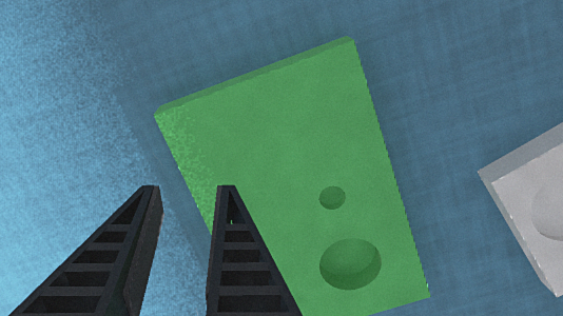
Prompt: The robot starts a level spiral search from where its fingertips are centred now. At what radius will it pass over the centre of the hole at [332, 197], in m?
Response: 0.068

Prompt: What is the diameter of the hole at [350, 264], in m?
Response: 0.032

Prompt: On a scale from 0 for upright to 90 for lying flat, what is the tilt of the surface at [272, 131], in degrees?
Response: 90

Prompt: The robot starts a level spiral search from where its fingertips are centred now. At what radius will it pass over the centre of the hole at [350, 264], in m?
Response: 0.102

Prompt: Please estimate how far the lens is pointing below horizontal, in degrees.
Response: 66

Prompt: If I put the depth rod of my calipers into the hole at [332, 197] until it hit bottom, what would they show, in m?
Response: 0.005

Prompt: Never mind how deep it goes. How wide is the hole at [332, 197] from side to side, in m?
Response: 0.013

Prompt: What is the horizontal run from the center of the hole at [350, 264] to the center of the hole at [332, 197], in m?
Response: 0.040

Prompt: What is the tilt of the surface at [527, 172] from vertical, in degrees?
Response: 89

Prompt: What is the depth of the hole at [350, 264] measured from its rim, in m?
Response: 0.011

